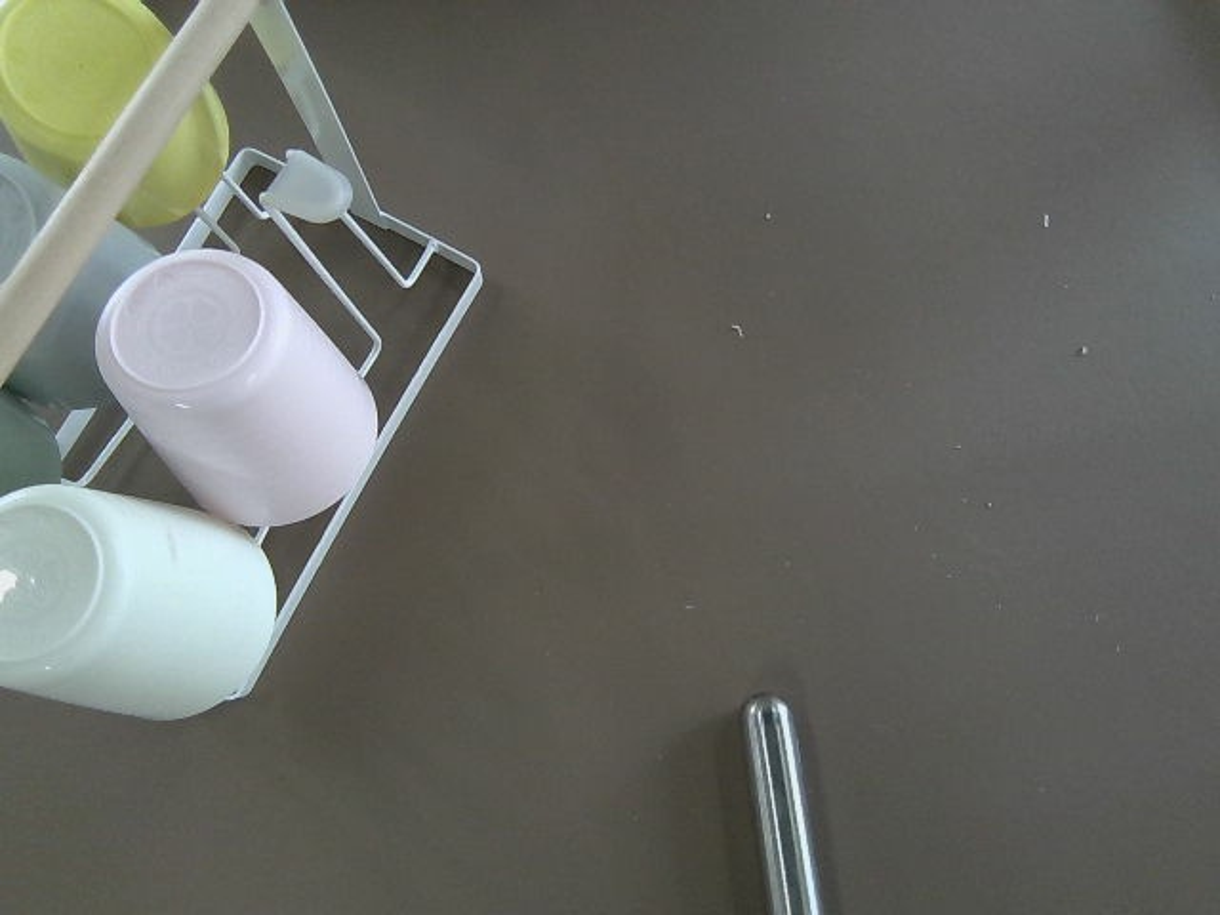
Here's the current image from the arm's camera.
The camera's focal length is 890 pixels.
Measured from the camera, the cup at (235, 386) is 26.4 centimeters away.
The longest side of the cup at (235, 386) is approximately 10.0 centimeters.
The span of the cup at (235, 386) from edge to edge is 6.4 centimeters.
